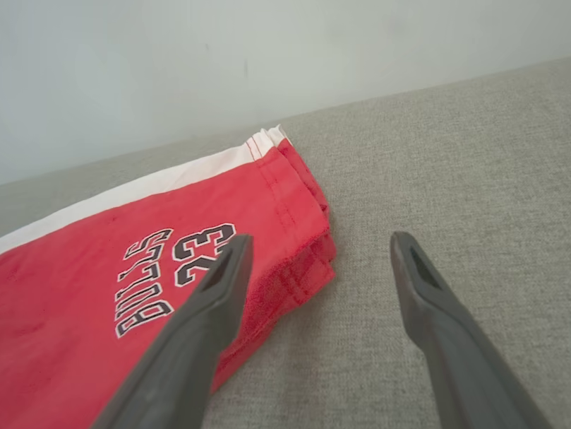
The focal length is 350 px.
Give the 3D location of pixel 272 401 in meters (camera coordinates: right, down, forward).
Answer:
(-0.006, 0.076, 0.138)

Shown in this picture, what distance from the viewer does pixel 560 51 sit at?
33.6 cm

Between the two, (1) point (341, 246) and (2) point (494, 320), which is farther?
(1) point (341, 246)

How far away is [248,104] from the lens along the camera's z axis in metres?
0.46

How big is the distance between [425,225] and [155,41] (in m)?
0.40

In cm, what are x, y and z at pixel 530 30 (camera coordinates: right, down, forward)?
(25.2, -19.2, 33.2)

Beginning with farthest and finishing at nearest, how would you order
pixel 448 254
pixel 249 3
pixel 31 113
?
pixel 31 113 → pixel 249 3 → pixel 448 254

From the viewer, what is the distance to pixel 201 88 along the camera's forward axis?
18.18 inches

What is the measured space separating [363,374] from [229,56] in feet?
1.30

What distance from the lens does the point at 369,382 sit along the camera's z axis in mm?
128

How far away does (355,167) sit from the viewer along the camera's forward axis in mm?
237

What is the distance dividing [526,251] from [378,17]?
312mm

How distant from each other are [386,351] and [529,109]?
7.88 inches

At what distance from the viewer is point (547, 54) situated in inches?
13.43

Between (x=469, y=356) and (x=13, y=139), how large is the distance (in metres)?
0.71

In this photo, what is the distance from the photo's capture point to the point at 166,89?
0.47m

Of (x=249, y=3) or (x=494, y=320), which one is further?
(x=249, y=3)

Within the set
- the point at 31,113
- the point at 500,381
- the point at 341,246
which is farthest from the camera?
the point at 31,113

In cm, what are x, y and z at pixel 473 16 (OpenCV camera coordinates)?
(19.1, -20.3, 33.8)

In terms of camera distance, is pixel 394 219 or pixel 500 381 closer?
pixel 500 381

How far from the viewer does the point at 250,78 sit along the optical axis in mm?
438

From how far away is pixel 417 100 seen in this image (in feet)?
0.93

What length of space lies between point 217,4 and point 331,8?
12.2 centimetres
